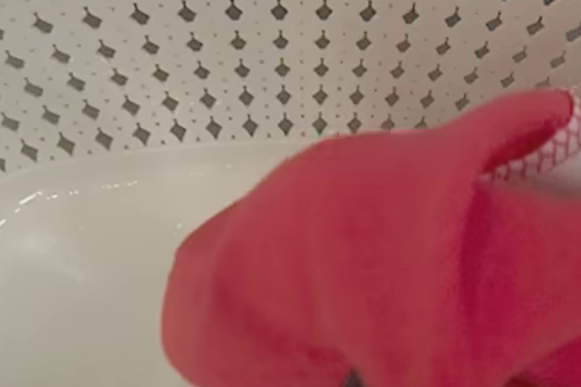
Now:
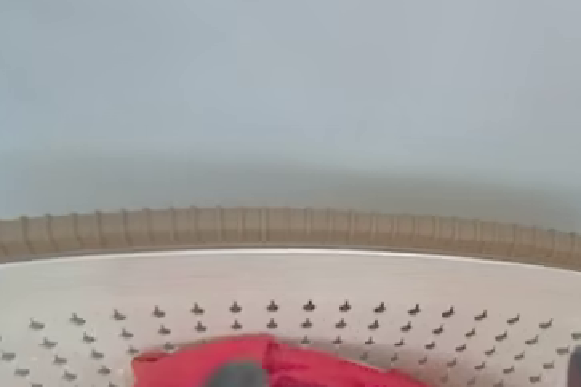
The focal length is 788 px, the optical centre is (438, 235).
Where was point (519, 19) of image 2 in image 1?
out of view
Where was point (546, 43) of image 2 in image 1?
out of view
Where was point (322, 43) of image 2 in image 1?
out of view
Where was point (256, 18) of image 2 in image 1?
out of view
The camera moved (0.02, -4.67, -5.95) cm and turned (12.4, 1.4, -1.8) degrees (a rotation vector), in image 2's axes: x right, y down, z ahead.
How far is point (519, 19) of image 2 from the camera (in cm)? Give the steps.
In image 1: out of view, so can't triangulate
Depth ≈ 19.5 cm
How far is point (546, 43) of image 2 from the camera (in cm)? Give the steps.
In image 1: out of view, so can't triangulate
Depth ≈ 20.4 cm
